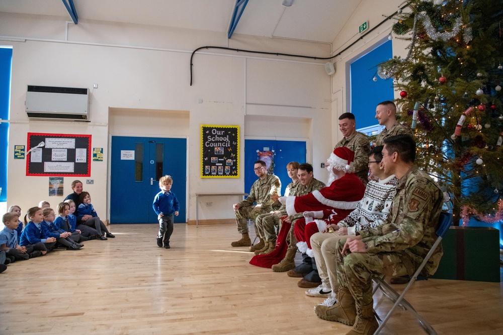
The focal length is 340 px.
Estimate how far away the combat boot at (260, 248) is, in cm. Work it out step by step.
Edges: (254, 253), (268, 242)
True size ≈ 23.0 cm
Apparent size = √((268 − 254)² + (253 − 242)²) = 18 px
Depth = focal length × true size / apparent size = 340 × 23.0 / 18 = 434.4 cm
